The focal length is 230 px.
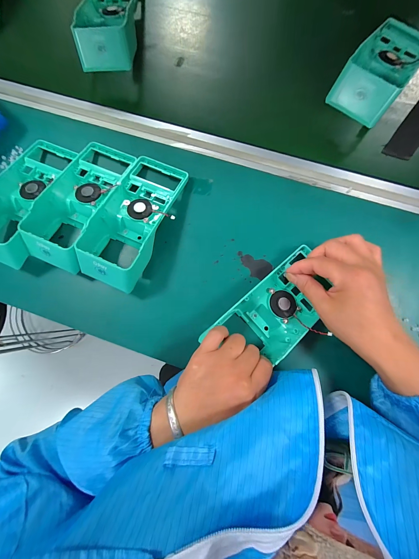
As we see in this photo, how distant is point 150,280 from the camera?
33.3 centimetres

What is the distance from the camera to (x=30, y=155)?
349mm

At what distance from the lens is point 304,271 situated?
264 mm

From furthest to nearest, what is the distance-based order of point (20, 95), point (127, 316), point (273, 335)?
1. point (20, 95)
2. point (127, 316)
3. point (273, 335)

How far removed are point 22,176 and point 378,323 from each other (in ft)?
1.605

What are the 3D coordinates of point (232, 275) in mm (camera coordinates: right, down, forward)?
(33, -5, 326)

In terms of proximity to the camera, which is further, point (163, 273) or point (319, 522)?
point (163, 273)

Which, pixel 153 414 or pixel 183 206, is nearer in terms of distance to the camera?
pixel 153 414

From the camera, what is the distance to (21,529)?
0.200 m

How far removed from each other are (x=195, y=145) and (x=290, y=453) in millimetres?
396

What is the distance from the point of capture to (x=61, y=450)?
9.37 inches

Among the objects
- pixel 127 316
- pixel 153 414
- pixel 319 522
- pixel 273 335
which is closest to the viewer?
pixel 319 522

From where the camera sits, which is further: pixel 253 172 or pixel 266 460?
pixel 253 172

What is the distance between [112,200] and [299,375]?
311 millimetres

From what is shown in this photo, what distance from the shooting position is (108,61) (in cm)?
35.7

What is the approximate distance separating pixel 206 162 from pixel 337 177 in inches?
7.52

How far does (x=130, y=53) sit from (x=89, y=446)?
52.9 centimetres

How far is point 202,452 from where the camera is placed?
0.186m

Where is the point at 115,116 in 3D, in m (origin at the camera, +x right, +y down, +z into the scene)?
(-0.148, -0.257, 0.369)

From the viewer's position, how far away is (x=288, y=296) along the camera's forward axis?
30.1 centimetres

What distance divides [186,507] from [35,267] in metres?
0.341

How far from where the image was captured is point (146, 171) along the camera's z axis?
351 mm

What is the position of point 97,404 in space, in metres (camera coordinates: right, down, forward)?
(-0.126, 0.140, 0.262)
